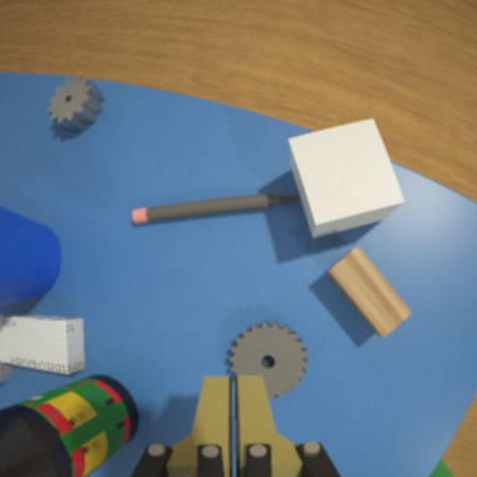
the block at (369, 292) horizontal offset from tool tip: Right 7.9 cm
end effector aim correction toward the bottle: Left 9.6 cm, down 4.6 cm
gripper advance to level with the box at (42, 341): 10.1 cm
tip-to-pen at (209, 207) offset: Left 1.4 cm, up 5.2 cm, forward 12.3 cm
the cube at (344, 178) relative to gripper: Right 5.9 cm, up 7.6 cm, forward 7.2 cm
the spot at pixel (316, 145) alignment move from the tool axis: Right 4.5 cm, up 9.3 cm
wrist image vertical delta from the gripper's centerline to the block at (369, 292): Up 1.3 cm
